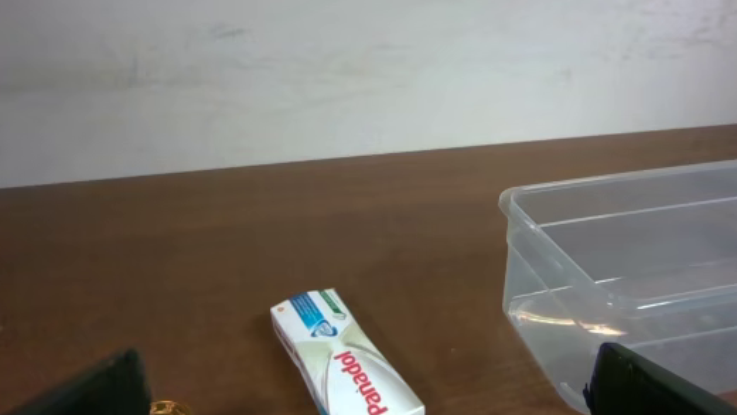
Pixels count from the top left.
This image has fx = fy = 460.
I want to know how far pixel (360, 272) is from the camera.
(a) 19.5 centimetres
(b) 180.6 centimetres
(c) 40.9 centimetres
(d) 86.0 centimetres

(c)

For the log: distance between pixel (360, 272) and pixel (246, 330)?
(a) 18.6 centimetres
(b) 11.0 centimetres

(b)

So how much further back is pixel (167, 145) than pixel (246, 330), then?
(a) 22.8 centimetres
(b) 10.9 centimetres
(c) 47.6 centimetres

(a)

What's the camera depth reading for pixel (432, 152)?
(a) 29.3 centimetres
(b) 64.1 centimetres
(c) 140.7 centimetres
(d) 308.5 centimetres

(b)

